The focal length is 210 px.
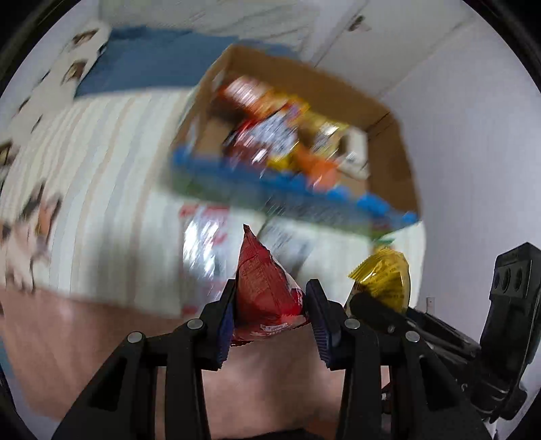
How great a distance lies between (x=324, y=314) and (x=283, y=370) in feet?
0.741

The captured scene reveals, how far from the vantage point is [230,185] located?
20.9 centimetres

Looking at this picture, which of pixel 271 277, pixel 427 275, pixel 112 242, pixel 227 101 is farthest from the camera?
pixel 427 275

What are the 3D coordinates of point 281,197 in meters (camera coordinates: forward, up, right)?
(0.226, 0.034, 0.011)

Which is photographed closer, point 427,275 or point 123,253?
point 123,253

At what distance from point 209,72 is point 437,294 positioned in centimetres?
193.9

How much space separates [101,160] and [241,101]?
8.57 inches

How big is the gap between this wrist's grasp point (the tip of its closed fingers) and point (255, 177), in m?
0.102

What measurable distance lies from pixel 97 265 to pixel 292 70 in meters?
0.408

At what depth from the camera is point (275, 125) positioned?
278mm

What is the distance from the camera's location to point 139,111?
23.1 cm

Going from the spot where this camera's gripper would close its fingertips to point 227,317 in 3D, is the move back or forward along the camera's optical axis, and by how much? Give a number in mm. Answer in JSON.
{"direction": "back", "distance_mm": 43}

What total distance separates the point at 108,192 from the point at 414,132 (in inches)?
81.24

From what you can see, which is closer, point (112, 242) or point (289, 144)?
point (112, 242)

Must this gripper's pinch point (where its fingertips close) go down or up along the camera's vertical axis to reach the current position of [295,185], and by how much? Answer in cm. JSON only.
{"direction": "up", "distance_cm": 7.7}

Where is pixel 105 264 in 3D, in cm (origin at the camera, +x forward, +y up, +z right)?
(18.4, -4.2, -19.3)

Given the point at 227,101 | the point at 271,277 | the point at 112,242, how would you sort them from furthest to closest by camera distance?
the point at 227,101 > the point at 112,242 > the point at 271,277

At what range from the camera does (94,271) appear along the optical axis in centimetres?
17.6

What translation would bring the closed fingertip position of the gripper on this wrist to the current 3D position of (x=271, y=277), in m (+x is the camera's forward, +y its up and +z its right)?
(-0.035, 0.012, 0.000)

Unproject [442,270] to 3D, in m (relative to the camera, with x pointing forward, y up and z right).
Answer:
(1.229, -0.330, 1.375)

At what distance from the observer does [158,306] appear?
203 millimetres

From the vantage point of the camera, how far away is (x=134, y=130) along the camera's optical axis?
229 mm

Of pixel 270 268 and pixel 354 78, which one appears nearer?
pixel 270 268

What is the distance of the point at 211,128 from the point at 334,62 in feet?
5.651

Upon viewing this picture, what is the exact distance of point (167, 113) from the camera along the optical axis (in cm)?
25.4

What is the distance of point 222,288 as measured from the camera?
9.34 inches

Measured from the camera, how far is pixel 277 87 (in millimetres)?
315
